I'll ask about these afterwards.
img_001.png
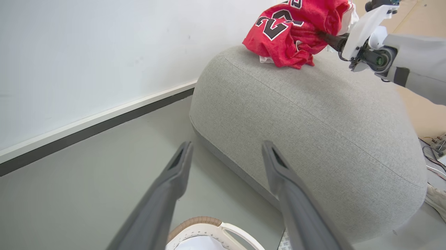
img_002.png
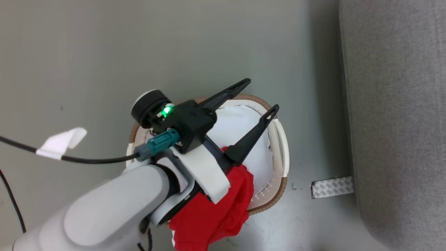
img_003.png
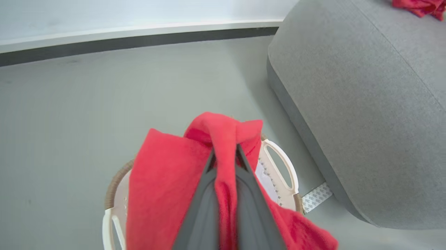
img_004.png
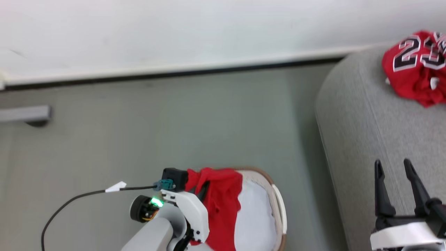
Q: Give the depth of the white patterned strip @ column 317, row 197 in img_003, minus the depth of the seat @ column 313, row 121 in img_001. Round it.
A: 6 in.
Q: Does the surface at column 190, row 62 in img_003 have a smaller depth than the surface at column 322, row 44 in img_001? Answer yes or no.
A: No.
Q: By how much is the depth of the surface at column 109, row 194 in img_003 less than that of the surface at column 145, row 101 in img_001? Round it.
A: 14 in.
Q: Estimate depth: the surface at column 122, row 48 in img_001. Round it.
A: 17 in.
